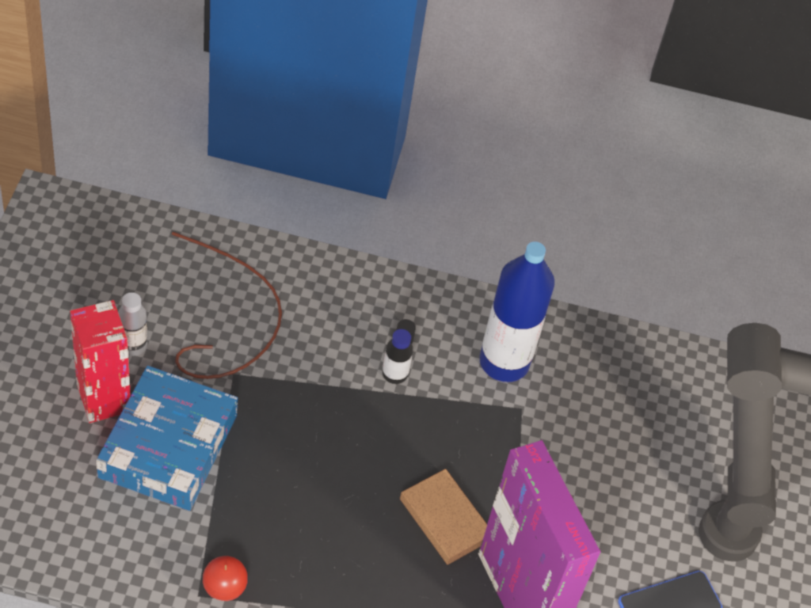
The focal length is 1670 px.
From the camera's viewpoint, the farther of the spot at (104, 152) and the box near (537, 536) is the spot at (104, 152).
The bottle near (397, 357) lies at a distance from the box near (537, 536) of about 0.49m.
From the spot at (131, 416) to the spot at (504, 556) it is 0.63m.
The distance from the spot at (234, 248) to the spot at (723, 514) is 0.96m.
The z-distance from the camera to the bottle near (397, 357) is 2.73m.
